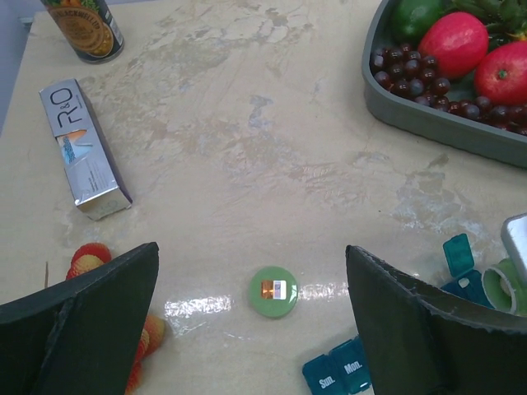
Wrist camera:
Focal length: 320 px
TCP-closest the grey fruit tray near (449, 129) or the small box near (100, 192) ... the small box
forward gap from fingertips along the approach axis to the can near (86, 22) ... 37.8 centimetres
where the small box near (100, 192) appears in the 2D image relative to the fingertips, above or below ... above
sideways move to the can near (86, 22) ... 23.1 centimetres left
